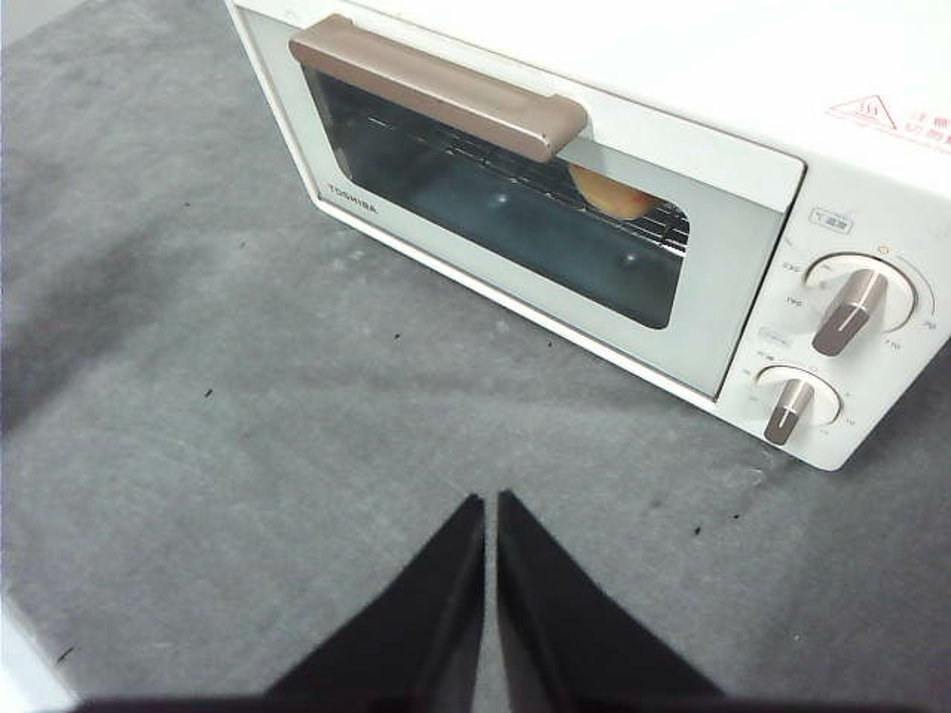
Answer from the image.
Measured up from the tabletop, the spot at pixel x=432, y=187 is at 25mm.
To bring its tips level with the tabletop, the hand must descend 237mm.
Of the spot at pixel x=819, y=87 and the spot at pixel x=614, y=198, the spot at pixel x=819, y=87 is higher.
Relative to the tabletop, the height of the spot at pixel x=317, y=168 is 63mm.
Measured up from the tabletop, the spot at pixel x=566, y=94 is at 194mm.
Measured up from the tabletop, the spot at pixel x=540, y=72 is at 199mm.
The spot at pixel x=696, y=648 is 0mm above the tabletop.
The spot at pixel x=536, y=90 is 192mm above the tabletop.
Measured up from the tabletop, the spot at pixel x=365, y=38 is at 188mm.
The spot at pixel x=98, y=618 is 0mm above the tabletop.
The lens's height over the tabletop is 356mm.
